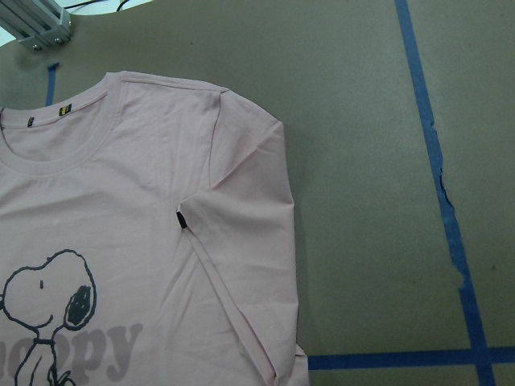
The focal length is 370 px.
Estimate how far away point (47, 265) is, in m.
0.373
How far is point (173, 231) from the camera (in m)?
0.344
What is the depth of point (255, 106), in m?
0.357
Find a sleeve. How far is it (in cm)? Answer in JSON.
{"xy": [236, 223], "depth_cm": 32.3}
